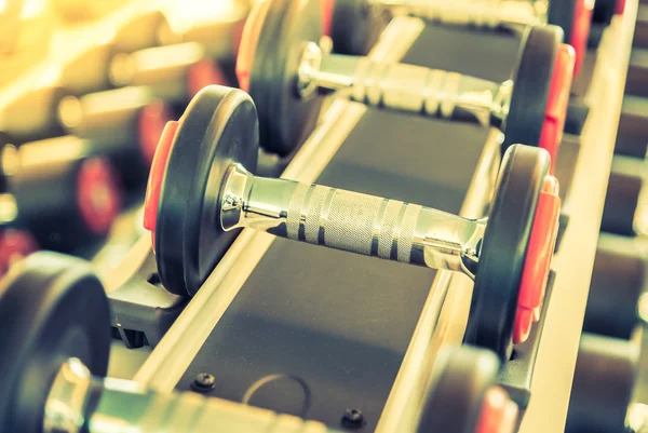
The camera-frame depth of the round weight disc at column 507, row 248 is 27 in.
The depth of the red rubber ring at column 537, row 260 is 27 in.
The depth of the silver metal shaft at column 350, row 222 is 29 in.
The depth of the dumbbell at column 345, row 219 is 29 in.
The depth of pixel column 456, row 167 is 36 in.
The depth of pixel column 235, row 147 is 30 in.
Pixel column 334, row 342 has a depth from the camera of 29 in.
